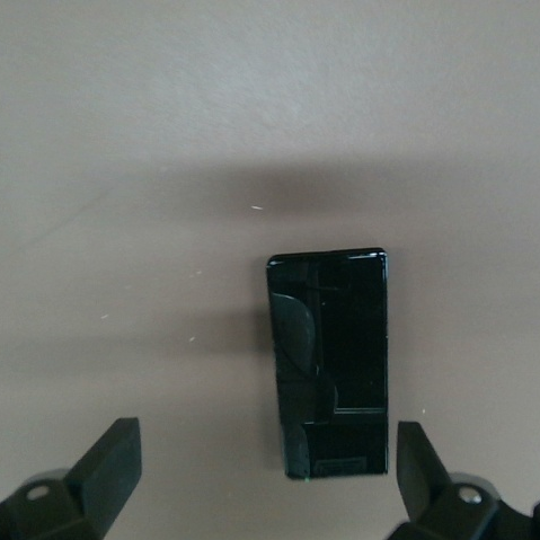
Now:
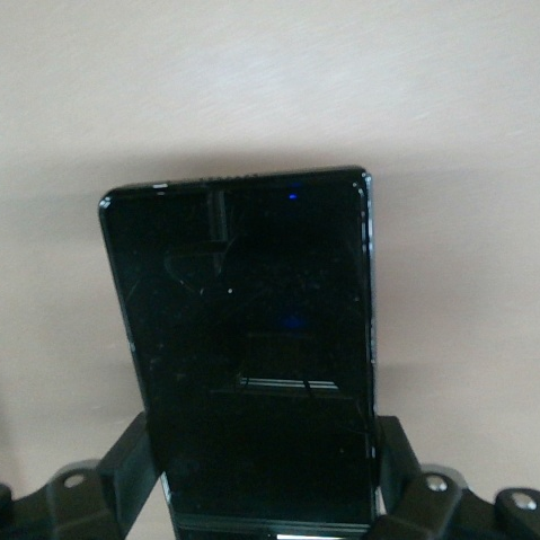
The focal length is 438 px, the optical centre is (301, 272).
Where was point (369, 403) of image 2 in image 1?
moved
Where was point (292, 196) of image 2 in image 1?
moved
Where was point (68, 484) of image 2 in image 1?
on the gripper
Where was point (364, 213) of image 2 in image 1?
moved
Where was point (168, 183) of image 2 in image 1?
moved
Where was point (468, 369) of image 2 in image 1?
out of view
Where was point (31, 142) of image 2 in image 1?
out of view
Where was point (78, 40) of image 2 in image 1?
out of view
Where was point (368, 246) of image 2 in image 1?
moved
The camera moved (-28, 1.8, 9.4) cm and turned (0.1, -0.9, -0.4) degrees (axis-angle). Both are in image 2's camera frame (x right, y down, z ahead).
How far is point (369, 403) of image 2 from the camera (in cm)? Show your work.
Same point in image 1: it moved, so can't triangulate
Depth ~ 12.8 cm
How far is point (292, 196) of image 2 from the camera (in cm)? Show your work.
Same point in image 1: it moved, so can't triangulate
Depth ~ 11.0 cm
